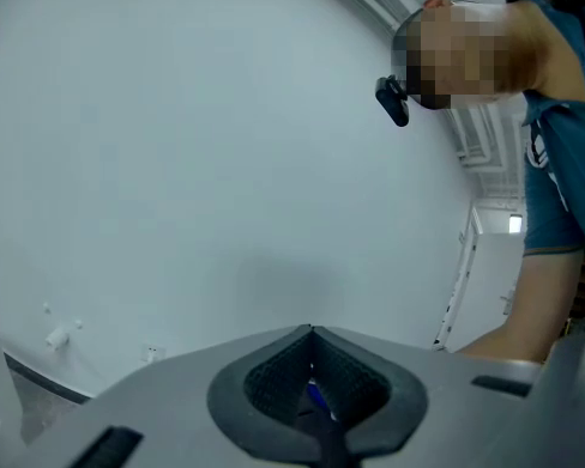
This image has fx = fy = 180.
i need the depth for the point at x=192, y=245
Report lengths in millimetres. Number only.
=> 530
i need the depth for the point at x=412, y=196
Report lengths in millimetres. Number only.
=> 976
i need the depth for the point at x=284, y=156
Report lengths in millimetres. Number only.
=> 613
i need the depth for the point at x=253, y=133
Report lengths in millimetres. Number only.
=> 558
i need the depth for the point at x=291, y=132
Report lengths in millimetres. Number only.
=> 612
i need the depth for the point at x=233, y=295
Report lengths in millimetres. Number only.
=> 601
